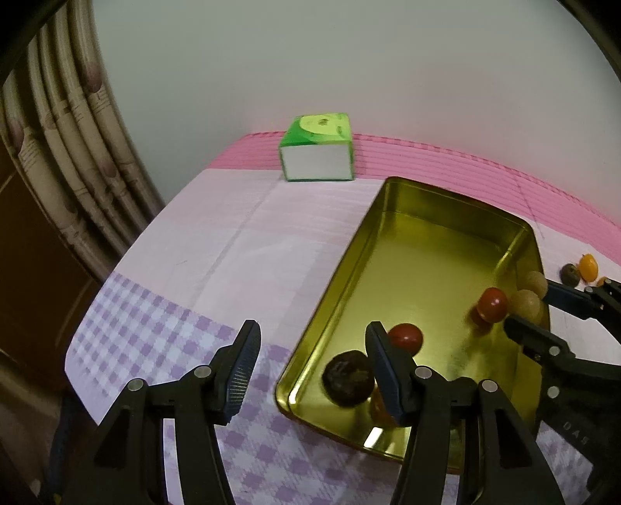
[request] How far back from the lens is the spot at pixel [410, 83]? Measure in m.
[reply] Maybe 0.297 meters.
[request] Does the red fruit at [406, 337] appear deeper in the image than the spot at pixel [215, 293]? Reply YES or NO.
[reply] NO
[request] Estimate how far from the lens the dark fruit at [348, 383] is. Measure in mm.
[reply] Looks like 135 millimeters.
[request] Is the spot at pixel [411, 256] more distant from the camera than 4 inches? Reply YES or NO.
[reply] YES
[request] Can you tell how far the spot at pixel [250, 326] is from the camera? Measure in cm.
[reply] Estimated at 10.6 centimeters.
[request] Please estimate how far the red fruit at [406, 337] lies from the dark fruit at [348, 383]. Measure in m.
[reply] Around 0.050 meters, point to point.
